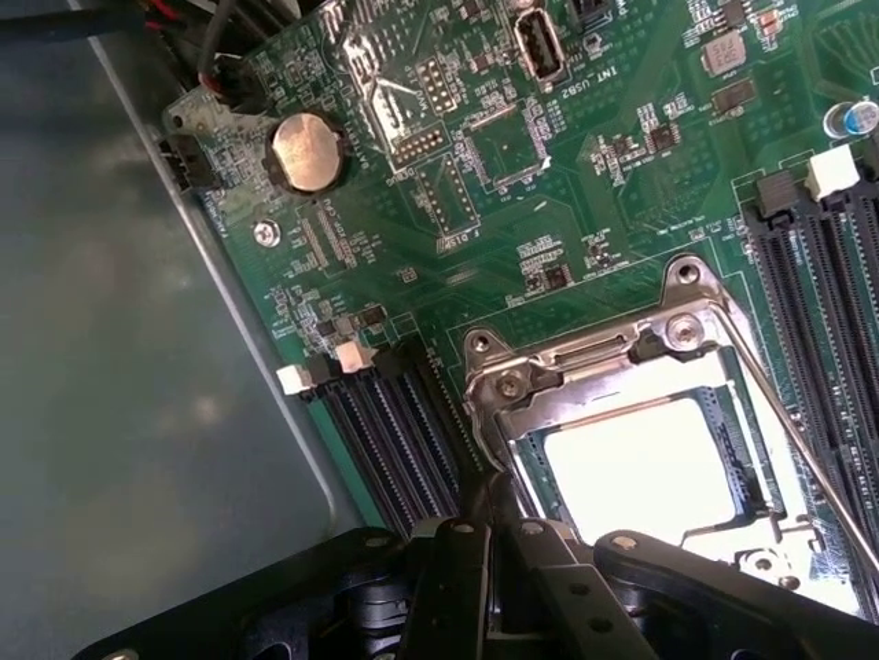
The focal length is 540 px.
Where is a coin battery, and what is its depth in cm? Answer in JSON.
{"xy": [304, 150], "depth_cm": 14.2}
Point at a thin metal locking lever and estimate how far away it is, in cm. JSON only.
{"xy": [789, 428], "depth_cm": 12.2}
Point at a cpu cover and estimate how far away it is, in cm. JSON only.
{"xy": [577, 370], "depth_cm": 14.1}
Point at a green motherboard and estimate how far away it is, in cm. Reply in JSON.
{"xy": [577, 208], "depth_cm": 13.4}
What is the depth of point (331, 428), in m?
0.172
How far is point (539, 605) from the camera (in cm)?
8.4
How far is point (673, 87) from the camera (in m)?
0.120
